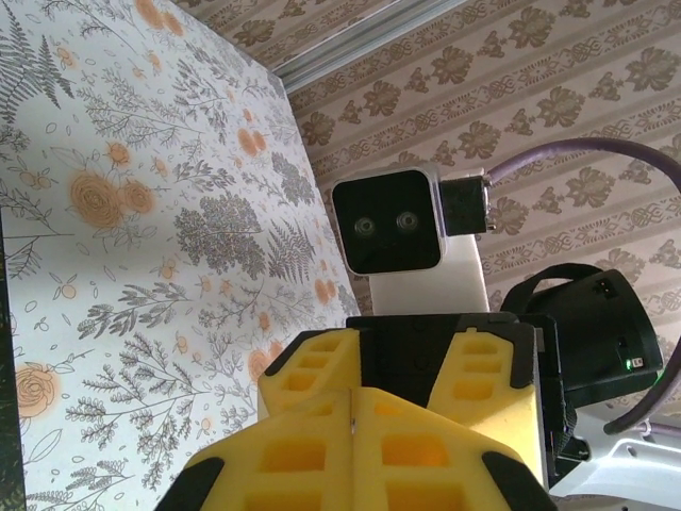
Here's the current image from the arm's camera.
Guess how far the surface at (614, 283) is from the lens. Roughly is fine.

about 21 centimeters

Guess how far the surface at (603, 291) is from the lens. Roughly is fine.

about 21 centimeters

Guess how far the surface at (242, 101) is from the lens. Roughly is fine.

about 59 centimeters

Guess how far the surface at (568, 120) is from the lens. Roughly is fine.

about 67 centimeters

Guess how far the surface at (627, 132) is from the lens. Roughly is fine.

about 65 centimeters

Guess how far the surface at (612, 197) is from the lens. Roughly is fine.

about 66 centimeters

